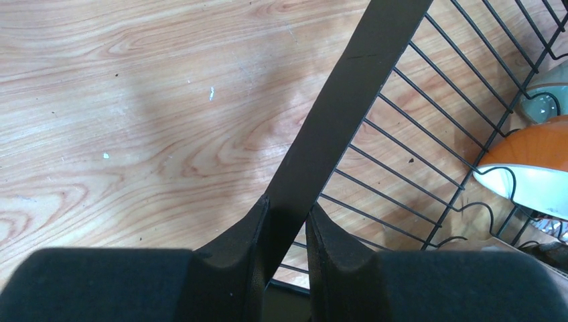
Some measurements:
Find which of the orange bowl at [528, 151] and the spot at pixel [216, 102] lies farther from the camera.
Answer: The orange bowl at [528, 151]
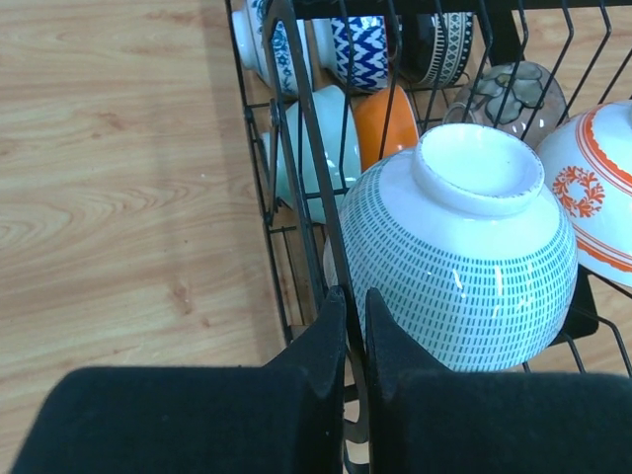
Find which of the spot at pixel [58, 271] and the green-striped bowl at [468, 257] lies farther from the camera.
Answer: The spot at pixel [58, 271]
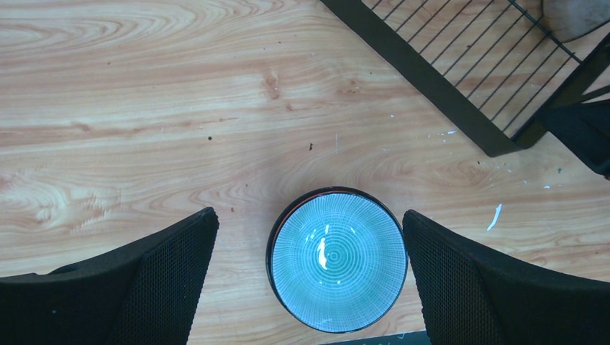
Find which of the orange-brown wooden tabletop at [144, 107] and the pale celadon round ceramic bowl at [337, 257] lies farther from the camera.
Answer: The orange-brown wooden tabletop
